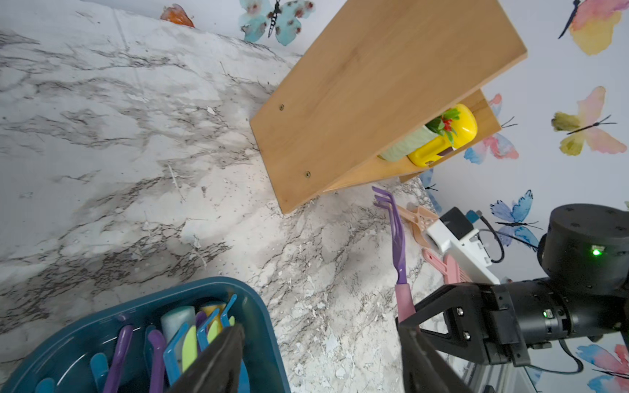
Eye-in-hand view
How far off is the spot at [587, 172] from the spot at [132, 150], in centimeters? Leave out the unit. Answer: 77.0
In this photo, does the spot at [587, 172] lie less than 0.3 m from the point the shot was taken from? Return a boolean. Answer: false
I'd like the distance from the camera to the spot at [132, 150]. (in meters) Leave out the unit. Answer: 0.278
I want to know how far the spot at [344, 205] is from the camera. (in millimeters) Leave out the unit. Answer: 453
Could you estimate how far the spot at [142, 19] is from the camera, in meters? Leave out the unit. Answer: 0.350
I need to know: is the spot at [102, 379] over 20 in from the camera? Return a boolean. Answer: false
